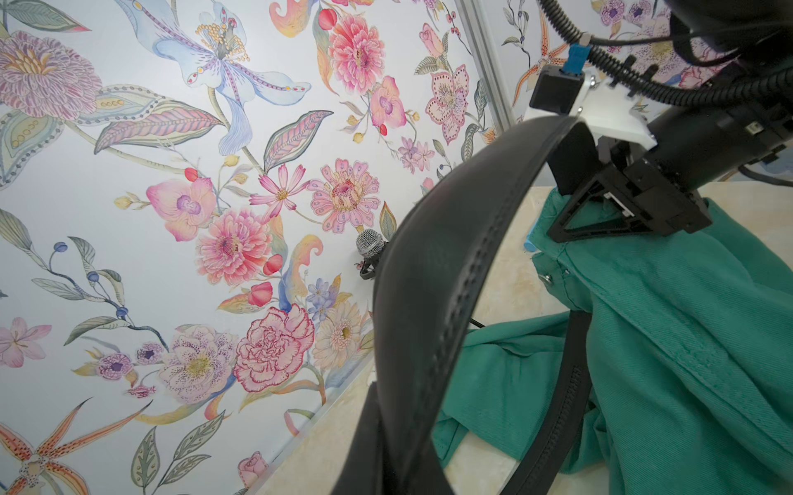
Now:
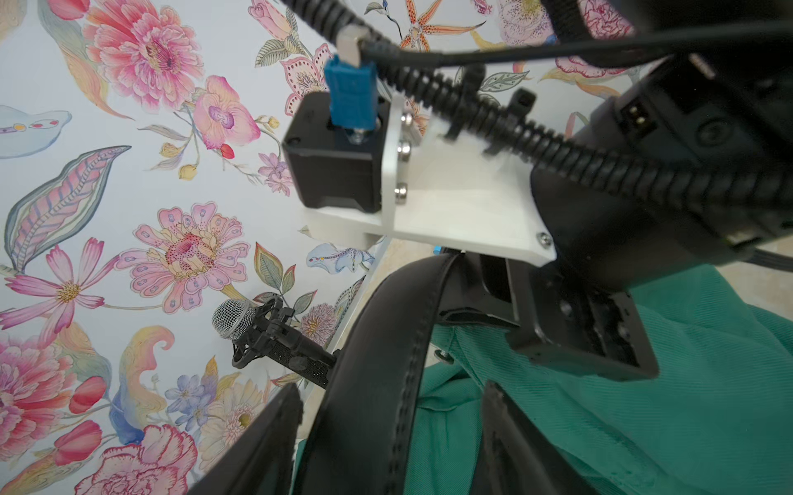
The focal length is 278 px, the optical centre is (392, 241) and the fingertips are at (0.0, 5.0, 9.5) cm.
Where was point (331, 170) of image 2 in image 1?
[558, 85]
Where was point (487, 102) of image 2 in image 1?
[634, 71]
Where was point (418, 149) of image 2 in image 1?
[598, 91]
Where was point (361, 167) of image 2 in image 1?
[573, 84]
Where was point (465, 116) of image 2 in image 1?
[621, 76]
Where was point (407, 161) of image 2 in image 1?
[593, 94]
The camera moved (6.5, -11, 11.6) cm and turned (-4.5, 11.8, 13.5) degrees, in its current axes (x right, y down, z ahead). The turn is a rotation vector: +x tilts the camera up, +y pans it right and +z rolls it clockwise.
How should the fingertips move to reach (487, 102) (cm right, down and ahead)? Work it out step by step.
Match in image 1: (634, 71)
Lens distortion: small, but non-square pixels can throw off triangulation
Depth ≈ 7.7 cm
Right of the camera ≈ 2.6 cm
Down from the camera ≈ -3.6 cm
Offset = (right, down, depth) - fingertips = (2.6, -3.6, 7.7) - (0.0, 5.0, 9.5) = (2.6, -8.6, -1.8) cm
Between the fingers? no
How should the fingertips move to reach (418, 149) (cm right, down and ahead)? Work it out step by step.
Match in image 1: (598, 91)
Lens distortion: small, but non-square pixels can throw off triangulation
Depth ≈ 9.2 cm
Right of the camera ≈ 0.9 cm
Down from the camera ≈ -2.9 cm
Offset = (right, down, depth) - fingertips = (0.9, -2.9, 9.2) - (0.0, 5.0, 9.5) = (0.9, -7.9, -0.3) cm
Between the fingers? no
